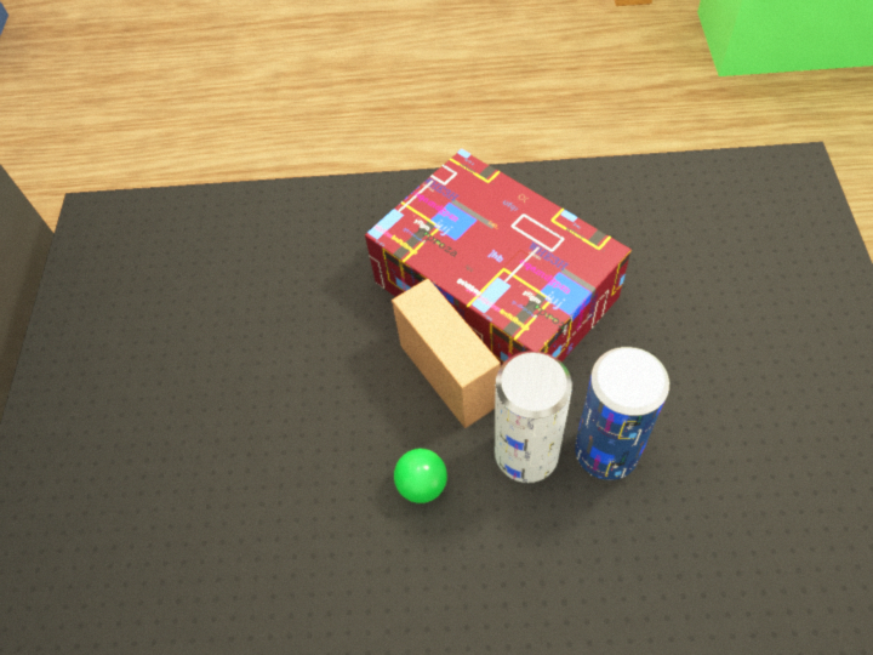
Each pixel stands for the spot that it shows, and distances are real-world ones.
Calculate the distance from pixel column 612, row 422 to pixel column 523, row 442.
0.07 m
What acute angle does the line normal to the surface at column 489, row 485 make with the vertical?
0 degrees
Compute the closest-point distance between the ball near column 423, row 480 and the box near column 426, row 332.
0.04 m
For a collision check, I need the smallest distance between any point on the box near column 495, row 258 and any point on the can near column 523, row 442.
0.03 m
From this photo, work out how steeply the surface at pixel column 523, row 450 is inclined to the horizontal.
90 degrees
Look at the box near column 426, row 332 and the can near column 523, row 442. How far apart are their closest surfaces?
0.02 m
